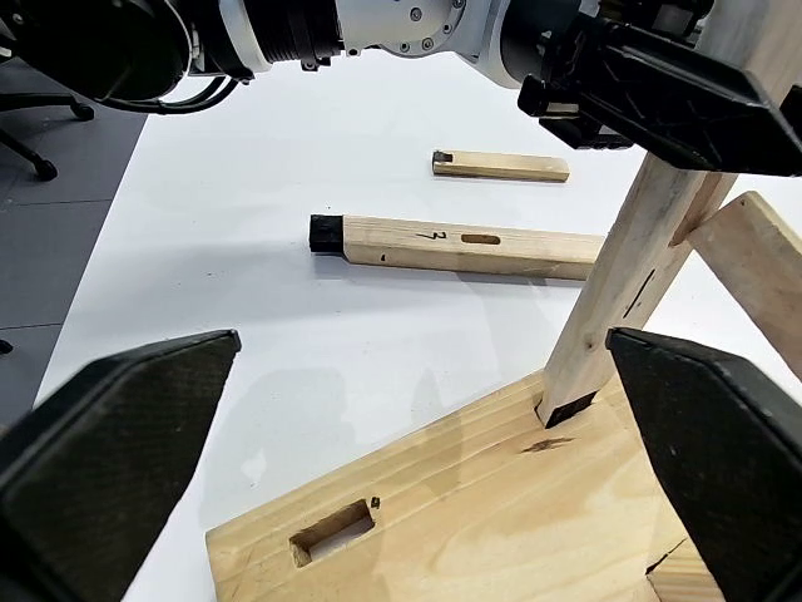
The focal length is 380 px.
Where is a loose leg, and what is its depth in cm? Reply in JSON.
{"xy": [458, 245], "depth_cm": 29.7}
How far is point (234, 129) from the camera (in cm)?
38.6
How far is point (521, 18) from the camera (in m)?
0.176
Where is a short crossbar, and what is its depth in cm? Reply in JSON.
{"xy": [500, 164], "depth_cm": 37.3}
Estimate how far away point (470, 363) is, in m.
0.262
